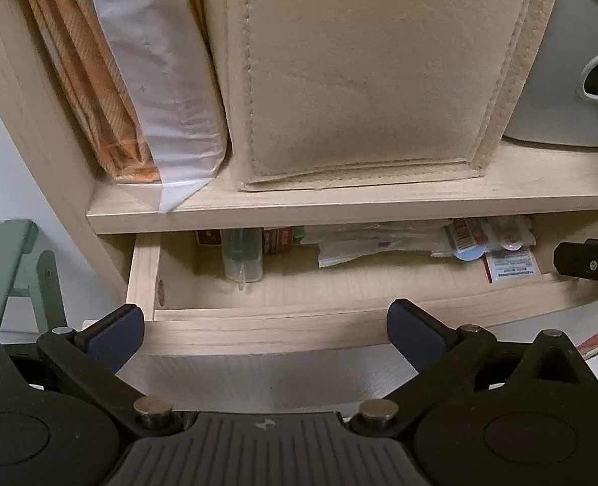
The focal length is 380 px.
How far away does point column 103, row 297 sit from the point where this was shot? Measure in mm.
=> It's roughly 233 mm from the lens.
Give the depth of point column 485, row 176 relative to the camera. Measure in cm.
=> It's roughly 18.9 cm from the lens.
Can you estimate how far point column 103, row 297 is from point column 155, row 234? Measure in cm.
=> roughly 7.1 cm
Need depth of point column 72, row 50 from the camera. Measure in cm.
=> Roughly 10.9 cm.
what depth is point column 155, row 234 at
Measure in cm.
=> It's roughly 20.6 cm from the lens.
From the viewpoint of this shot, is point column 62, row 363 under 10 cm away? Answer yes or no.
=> yes
